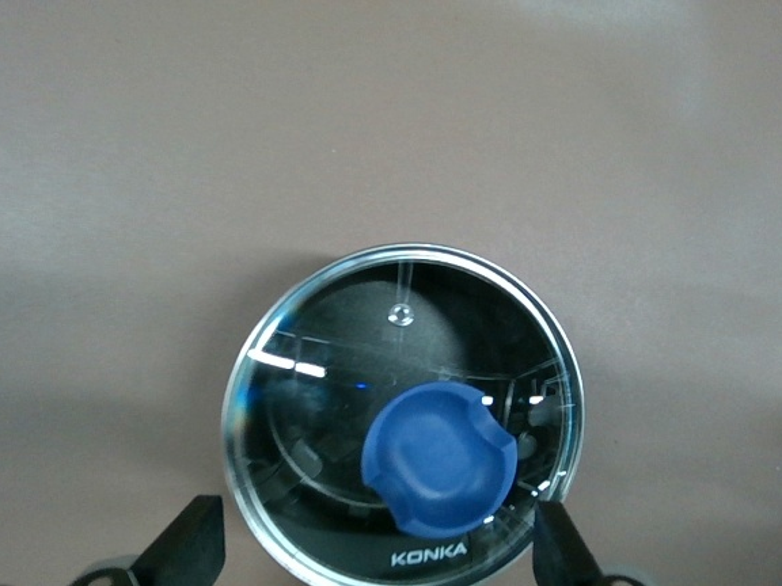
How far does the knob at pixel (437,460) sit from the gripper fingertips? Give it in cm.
4.4 cm

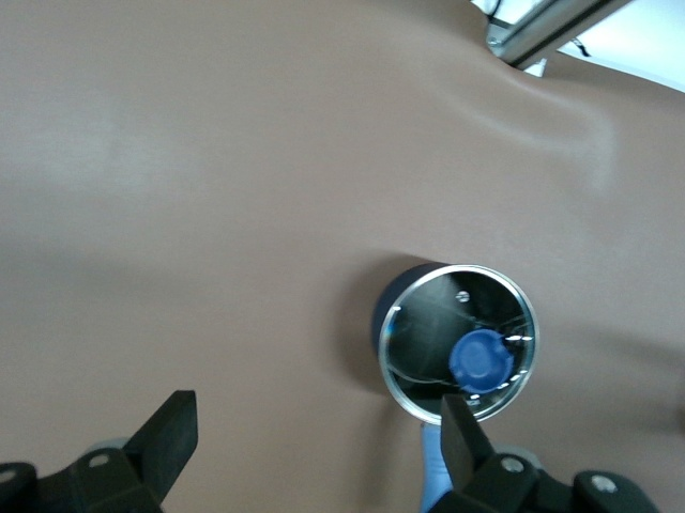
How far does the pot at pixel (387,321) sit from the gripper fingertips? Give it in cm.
25.6 cm

